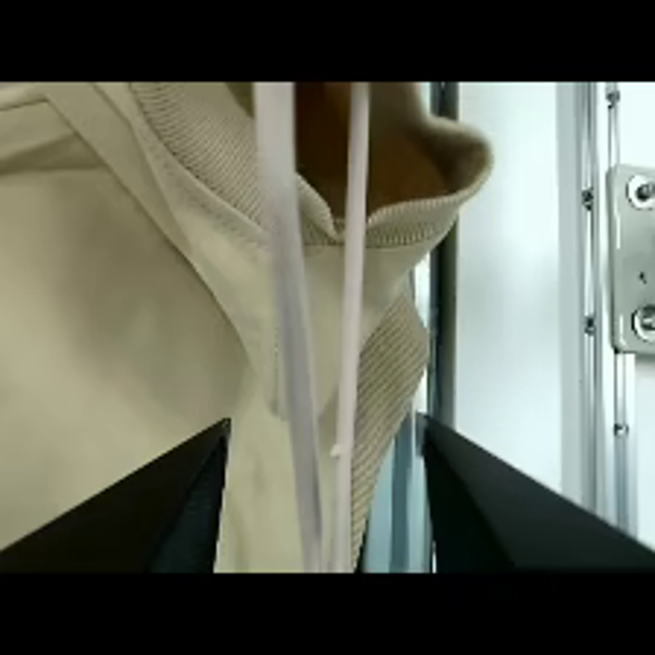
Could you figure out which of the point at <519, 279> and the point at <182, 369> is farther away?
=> the point at <519, 279>
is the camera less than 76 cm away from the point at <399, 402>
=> yes
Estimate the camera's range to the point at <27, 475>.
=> 26.8 cm
